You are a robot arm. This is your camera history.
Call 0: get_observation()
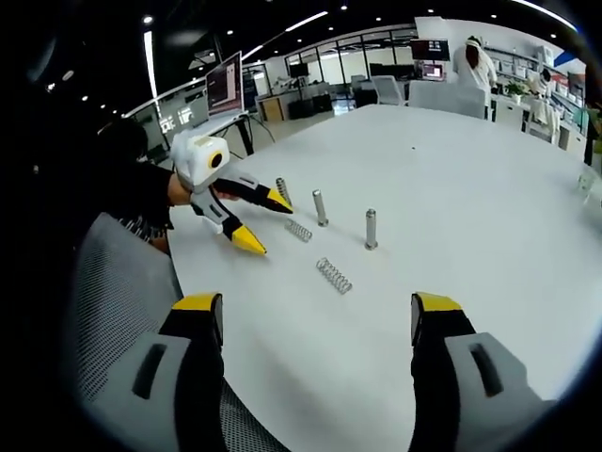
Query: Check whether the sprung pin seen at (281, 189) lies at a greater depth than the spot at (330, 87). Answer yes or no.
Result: no
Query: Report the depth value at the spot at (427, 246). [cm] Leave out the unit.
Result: 23.2
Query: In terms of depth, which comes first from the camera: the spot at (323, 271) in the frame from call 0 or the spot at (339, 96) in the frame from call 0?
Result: spot at (323, 271) in the frame from call 0
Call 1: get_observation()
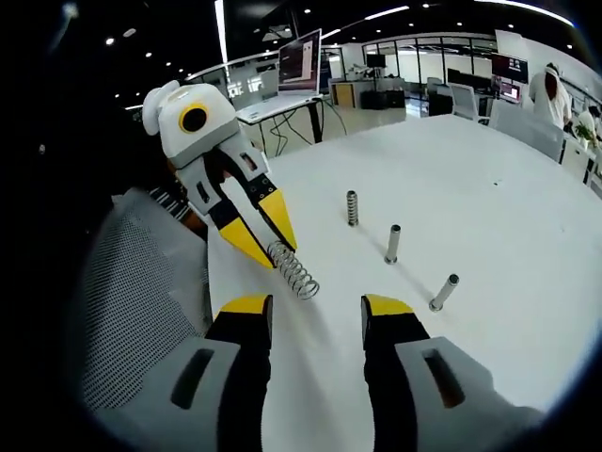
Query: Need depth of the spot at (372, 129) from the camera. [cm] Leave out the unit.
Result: 69.5
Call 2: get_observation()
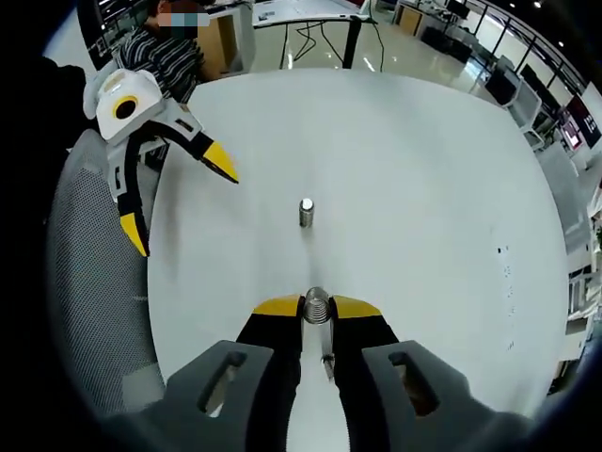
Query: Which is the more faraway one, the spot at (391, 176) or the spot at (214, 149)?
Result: spot at (391, 176)
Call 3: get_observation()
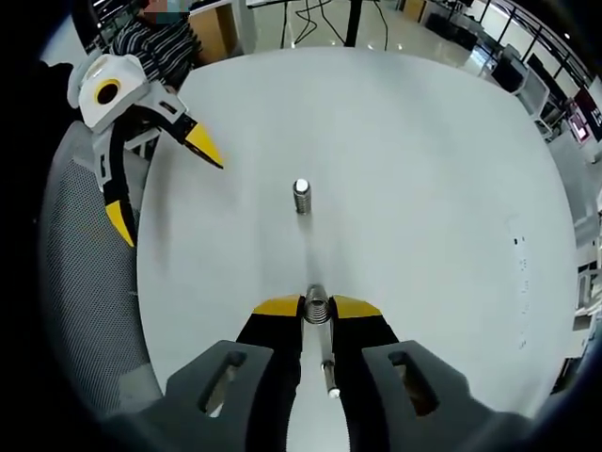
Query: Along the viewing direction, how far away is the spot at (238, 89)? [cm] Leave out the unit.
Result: 28.8
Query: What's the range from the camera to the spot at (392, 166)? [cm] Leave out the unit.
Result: 23.4
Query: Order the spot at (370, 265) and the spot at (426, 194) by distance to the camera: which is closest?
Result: spot at (370, 265)
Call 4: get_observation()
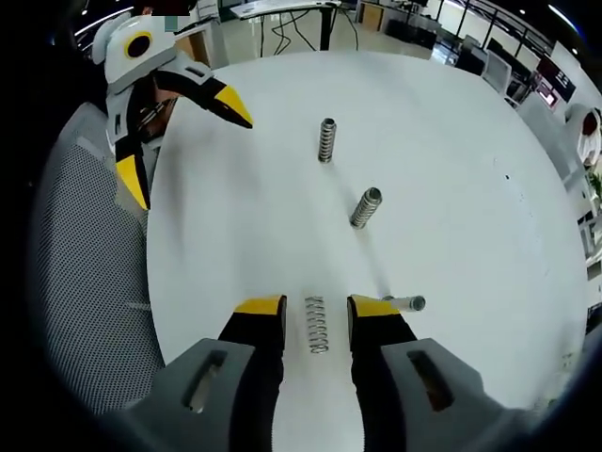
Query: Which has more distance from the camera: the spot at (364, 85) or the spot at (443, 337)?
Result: spot at (364, 85)
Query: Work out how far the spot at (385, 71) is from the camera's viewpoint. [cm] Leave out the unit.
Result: 37.0
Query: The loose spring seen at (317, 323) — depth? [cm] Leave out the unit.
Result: 15.0
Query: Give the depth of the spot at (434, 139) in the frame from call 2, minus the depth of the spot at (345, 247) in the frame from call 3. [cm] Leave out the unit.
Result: 12.4
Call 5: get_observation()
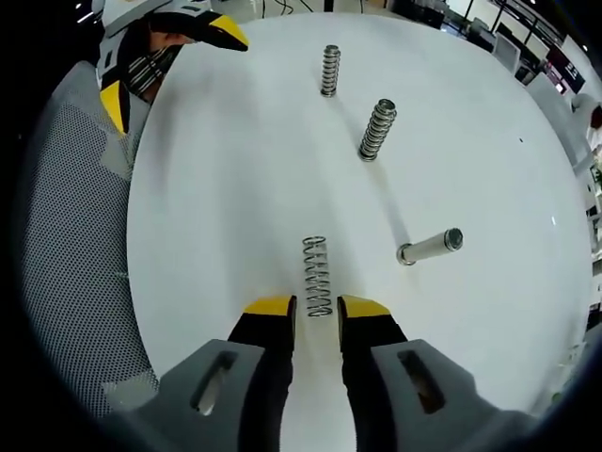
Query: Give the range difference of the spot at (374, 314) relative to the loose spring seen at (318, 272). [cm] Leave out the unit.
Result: -4.5
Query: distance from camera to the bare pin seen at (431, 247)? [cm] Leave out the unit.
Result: 9.3
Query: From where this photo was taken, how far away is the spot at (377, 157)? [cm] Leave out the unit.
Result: 16.0
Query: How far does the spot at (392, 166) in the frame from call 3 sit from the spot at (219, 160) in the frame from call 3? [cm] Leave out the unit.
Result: 20.1
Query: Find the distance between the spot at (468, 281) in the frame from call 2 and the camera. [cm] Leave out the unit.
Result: 22.0
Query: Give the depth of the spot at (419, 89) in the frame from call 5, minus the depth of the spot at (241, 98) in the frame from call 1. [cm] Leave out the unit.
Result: -426.5
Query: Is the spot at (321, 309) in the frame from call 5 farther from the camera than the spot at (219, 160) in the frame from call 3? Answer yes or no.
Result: no
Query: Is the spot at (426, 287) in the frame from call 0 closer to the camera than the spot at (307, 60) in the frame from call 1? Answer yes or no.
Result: yes
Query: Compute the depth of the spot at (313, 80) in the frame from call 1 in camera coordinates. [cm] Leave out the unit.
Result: 55.0
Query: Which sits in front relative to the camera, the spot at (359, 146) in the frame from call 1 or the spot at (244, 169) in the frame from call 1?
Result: spot at (244, 169) in the frame from call 1
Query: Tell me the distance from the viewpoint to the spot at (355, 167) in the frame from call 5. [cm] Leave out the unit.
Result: 15.5
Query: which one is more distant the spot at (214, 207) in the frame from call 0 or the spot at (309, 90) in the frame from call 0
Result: spot at (309, 90) in the frame from call 0
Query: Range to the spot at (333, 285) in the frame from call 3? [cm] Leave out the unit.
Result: 18.5
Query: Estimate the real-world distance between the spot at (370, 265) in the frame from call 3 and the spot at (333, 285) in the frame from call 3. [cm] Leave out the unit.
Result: 4.2
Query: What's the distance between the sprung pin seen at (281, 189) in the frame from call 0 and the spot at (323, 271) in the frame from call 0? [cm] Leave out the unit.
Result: 16.6
